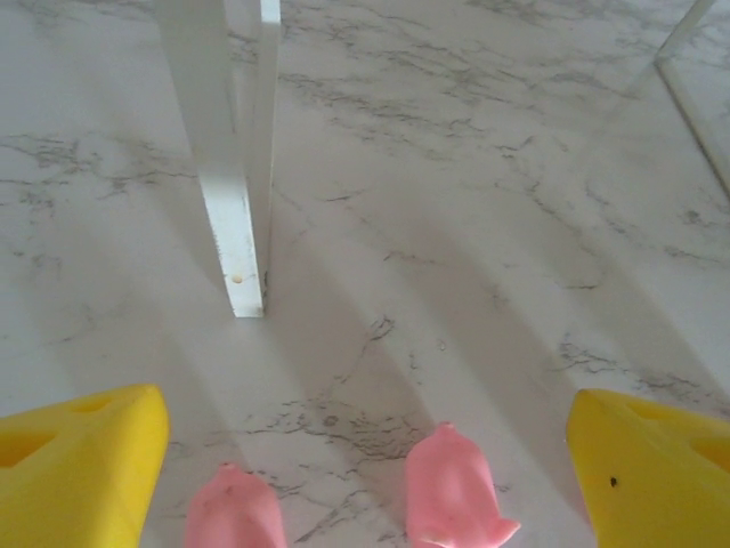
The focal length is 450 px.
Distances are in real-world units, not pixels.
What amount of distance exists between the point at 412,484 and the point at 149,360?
0.358 ft

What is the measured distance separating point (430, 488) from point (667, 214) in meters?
0.214

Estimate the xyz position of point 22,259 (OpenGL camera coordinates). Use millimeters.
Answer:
(-143, 5, -185)

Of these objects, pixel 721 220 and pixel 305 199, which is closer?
pixel 305 199

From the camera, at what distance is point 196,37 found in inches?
3.26

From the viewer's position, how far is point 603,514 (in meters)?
0.082

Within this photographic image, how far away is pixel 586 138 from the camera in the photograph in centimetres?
27.5

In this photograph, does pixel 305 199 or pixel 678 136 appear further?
pixel 678 136

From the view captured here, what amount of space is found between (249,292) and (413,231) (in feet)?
0.301

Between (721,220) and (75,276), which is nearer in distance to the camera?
(75,276)

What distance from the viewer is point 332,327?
191mm

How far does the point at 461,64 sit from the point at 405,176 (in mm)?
110

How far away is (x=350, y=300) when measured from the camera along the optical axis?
19.8cm

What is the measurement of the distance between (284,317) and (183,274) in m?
0.048

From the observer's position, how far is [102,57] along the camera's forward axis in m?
0.248

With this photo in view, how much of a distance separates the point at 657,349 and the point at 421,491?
14.0 centimetres

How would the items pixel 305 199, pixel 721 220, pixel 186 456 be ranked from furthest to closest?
pixel 721 220, pixel 305 199, pixel 186 456

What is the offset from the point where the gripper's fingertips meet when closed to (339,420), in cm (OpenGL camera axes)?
(-1.0, -2.8, -7.8)

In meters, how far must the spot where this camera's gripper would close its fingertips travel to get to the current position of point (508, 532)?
0.080

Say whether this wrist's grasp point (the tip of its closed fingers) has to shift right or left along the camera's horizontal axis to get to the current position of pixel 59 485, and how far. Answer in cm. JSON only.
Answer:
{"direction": "left", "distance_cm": 4.5}

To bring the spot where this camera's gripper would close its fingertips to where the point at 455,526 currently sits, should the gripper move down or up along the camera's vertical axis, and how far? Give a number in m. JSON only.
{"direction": "down", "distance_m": 0.049}

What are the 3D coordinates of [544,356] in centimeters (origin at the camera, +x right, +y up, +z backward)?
(8.1, -3.8, -19.8)

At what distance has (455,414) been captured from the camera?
180 millimetres

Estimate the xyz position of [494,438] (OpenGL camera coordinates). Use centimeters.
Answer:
(5.2, -6.7, -17.8)

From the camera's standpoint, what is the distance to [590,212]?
0.804 feet

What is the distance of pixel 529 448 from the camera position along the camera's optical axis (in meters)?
0.178

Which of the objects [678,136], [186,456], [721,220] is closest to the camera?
[186,456]
